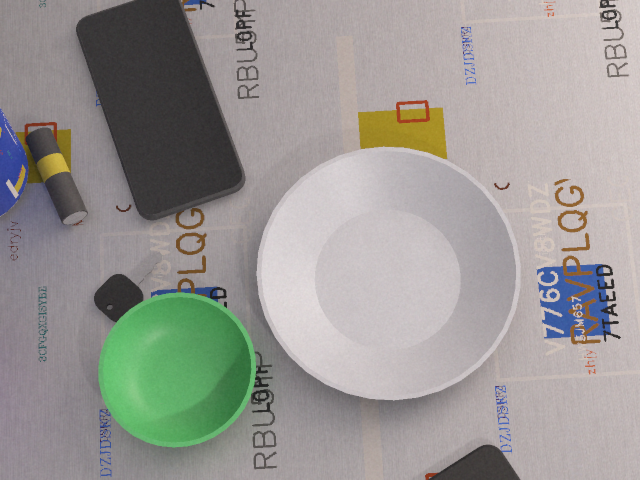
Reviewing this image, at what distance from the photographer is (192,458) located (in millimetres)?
920

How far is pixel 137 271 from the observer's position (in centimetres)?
95.5

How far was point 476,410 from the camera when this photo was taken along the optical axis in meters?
0.93

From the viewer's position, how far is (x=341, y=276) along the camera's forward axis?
0.95m

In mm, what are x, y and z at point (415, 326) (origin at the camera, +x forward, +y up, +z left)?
(940, -55, -61)

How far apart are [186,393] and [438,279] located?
17.8 centimetres

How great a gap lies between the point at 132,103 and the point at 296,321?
189 mm

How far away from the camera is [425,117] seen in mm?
988

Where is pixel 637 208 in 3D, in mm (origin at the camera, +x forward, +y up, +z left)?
(966, 21, -209)

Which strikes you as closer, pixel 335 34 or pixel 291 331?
pixel 291 331

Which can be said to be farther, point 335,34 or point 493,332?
point 335,34

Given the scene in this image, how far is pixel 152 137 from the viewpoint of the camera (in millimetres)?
977

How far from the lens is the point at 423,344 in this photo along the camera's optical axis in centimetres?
93.5

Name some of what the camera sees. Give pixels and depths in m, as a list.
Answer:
- plate (388,273): 0.951 m
- bowl (177,369): 0.934 m

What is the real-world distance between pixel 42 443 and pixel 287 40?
31.7cm

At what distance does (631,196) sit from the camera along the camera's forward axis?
38.14 inches

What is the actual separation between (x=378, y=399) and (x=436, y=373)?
42mm
